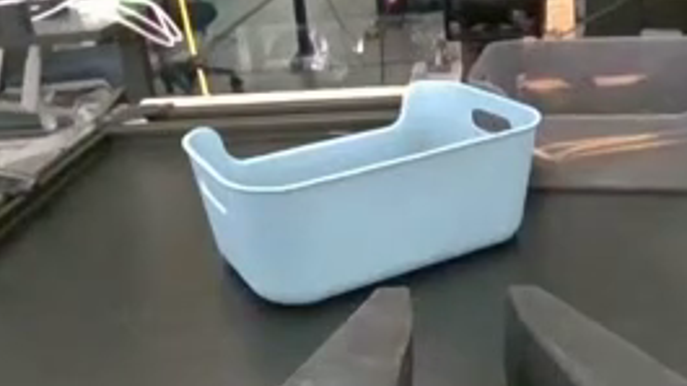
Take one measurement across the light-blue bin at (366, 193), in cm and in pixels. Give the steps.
True size ≈ 19.4 cm
Opposite edges: (211, 224), (531, 157)
Size in the image = √((531 - 211)² + (224 - 157)²) = 327 px
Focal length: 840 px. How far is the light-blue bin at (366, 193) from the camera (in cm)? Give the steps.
Depth = focal length × true size / size in the image = 840 × 19.4 / 327 = 49.8 cm
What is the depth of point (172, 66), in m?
2.460
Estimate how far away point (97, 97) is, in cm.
320.1
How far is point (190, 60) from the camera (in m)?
2.501
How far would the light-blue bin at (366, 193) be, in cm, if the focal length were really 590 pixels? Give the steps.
Depth = focal length × true size / size in the image = 590 × 19.4 / 327 = 35.0 cm
